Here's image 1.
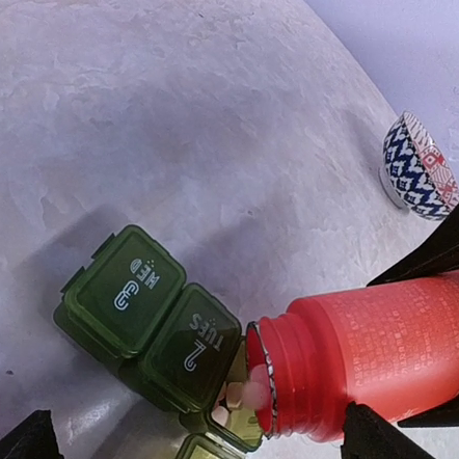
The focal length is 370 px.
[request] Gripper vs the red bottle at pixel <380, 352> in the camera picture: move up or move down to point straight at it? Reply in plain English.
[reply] The answer is up.
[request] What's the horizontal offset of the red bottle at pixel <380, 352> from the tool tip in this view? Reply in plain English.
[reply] Close to 0.053 m to the right.
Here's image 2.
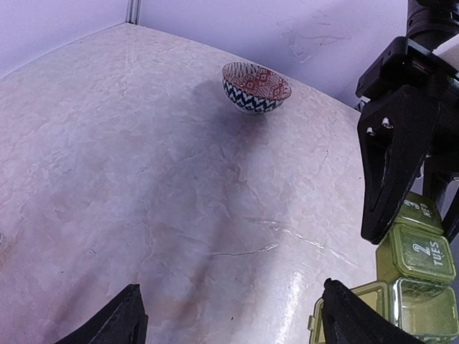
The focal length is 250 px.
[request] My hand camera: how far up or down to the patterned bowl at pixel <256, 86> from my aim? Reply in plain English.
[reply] 0.034 m up relative to the gripper axis.
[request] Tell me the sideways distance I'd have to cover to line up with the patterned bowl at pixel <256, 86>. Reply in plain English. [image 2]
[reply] 0.048 m to the right, roughly.
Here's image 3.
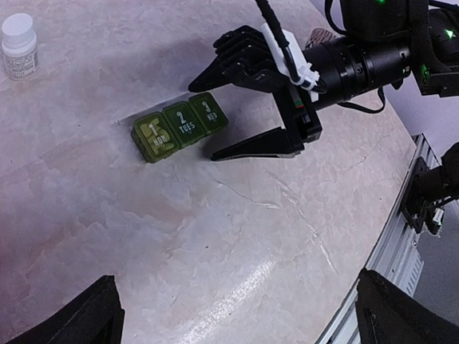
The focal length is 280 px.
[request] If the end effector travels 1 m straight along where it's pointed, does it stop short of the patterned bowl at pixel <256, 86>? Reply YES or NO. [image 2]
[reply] NO.
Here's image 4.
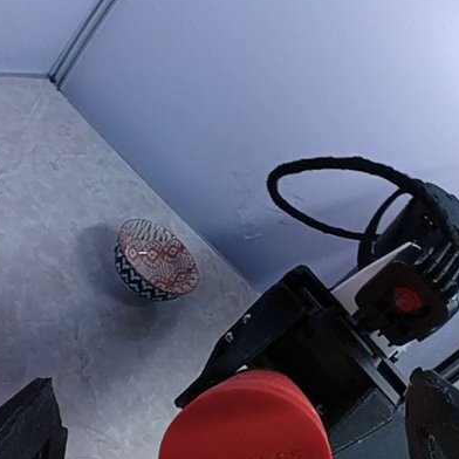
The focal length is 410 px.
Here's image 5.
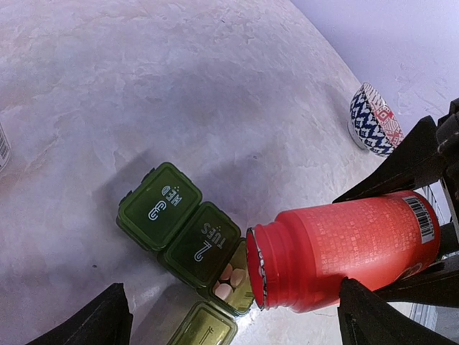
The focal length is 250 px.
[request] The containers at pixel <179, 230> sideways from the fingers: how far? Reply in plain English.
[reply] That's 0.026 m to the left.
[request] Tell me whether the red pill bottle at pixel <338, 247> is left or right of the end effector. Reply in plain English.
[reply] Right, judging by the image.
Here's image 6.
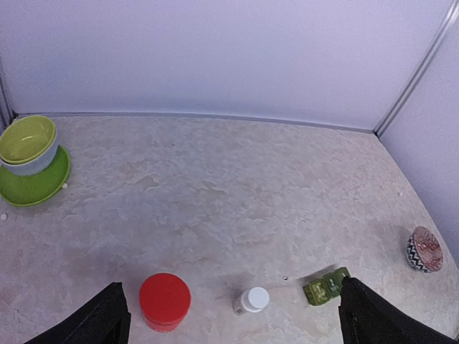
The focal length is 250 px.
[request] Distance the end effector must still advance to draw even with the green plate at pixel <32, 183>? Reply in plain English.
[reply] 0.245 m along the approach axis.
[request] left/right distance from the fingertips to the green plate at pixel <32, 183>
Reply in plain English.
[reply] 0.345 m to the left to line up with the green plate at pixel <32, 183>.
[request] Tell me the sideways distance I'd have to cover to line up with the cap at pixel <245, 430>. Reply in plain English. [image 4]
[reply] Approximately 0.003 m to the right.
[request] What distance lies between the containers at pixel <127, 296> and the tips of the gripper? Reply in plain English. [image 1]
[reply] Distance is 0.046 m.
